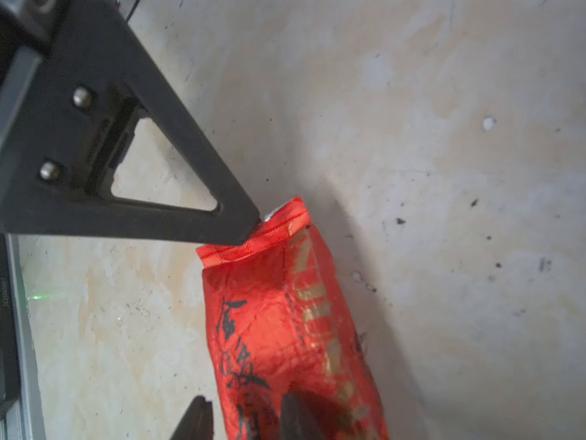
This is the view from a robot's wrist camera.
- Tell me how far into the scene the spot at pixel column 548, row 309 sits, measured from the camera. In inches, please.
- 3.6 inches
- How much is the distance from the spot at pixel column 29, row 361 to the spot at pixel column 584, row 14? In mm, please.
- 358 millimetres
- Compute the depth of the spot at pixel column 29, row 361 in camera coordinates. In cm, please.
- 20.1 centimetres
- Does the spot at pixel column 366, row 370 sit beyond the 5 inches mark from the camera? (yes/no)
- No
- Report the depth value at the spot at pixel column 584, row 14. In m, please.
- 0.105 metres
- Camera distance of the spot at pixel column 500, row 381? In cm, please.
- 9.1 centimetres
